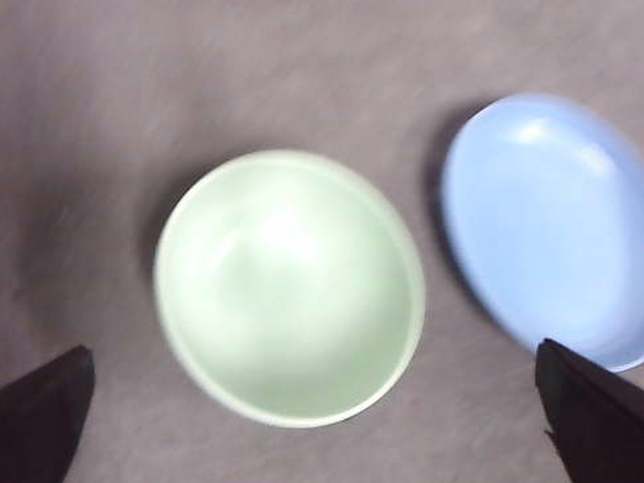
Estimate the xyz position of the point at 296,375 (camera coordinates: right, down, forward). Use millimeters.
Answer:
(-13, 69, 314)

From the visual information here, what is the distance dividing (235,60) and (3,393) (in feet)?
1.044

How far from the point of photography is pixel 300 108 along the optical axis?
39.2 centimetres

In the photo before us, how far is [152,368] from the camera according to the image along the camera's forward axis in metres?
0.311

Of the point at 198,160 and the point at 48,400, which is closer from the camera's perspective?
the point at 48,400

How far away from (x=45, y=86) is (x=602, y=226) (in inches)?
15.42

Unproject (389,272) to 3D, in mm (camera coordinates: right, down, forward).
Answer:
(38, 17, 334)

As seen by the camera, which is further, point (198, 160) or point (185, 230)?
point (198, 160)

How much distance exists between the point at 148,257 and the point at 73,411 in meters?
0.220

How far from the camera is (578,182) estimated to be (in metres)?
0.460

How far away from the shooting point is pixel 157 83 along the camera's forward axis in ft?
1.179

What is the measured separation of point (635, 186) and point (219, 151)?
322 millimetres

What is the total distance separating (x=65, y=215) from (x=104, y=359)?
0.079 meters

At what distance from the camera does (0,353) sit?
11.27 inches

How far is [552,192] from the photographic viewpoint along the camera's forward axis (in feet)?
1.467

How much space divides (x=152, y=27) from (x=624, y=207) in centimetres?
36.8

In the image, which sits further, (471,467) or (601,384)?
(471,467)

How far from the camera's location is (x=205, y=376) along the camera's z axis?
271 millimetres

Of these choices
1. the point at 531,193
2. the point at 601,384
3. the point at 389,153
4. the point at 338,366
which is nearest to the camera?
the point at 601,384

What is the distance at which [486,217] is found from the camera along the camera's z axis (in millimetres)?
415

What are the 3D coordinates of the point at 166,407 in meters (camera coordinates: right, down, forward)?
(-0.079, 0.084, 0.308)

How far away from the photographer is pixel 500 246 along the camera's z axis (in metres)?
0.411

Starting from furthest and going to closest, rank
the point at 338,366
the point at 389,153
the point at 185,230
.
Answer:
the point at 389,153 > the point at 338,366 > the point at 185,230
